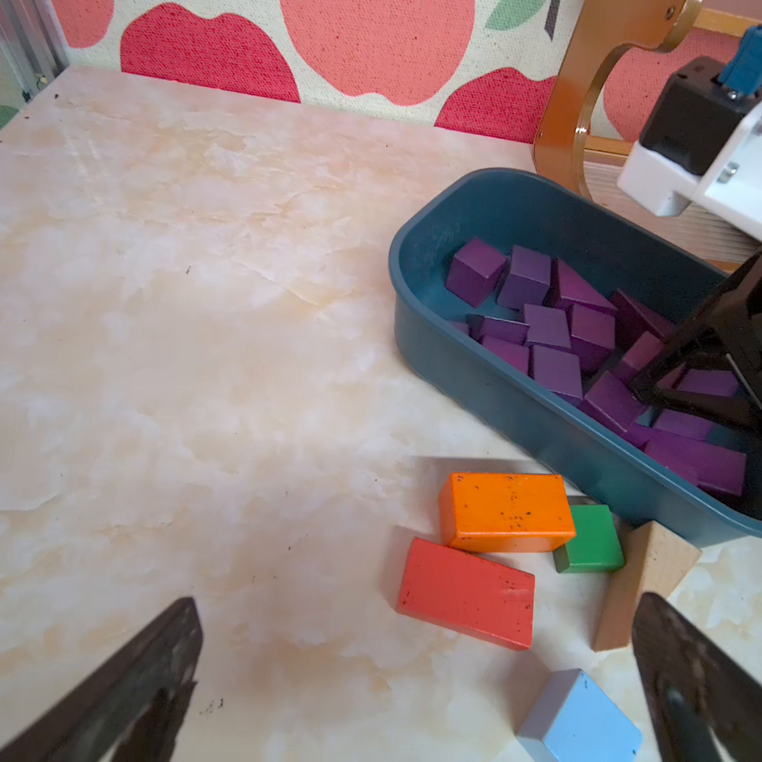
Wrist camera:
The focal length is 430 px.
Q1. Checking alignment with the tan wedge at (643,574): does the arm go left or right?
a: left
b: right
A1. b: right

Q2. how much distance between gripper fingers and the orange block at (505,511)
a: 5 inches
b: 20 inches
c: 7 inches
d: 12 inches
A2. a: 5 inches

Q3. Along the line the hand is pointing, how far ahead of the fingertips does the tan wedge at (643,574) lie?
a: 1 inch
b: 3 inches
c: 2 inches
A3. b: 3 inches

